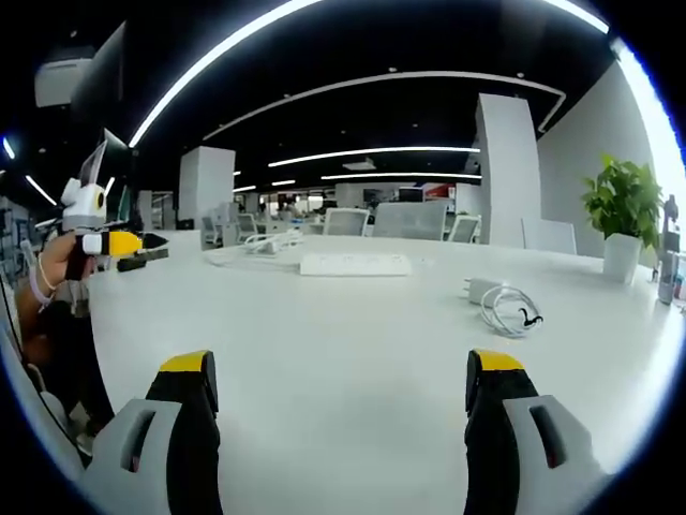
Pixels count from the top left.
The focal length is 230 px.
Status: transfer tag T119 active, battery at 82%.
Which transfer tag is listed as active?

The active transfer tag is T119.

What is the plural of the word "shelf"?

Shelves

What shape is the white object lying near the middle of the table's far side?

A long, thin rectangle

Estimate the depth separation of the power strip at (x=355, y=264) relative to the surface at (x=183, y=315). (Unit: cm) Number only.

19.1

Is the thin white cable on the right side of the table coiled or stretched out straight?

Coiled up

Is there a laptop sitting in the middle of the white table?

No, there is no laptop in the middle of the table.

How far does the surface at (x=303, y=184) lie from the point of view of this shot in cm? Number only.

476.2

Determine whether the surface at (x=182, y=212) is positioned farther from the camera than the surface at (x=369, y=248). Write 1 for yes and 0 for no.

1

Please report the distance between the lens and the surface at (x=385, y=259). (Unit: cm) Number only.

41.7

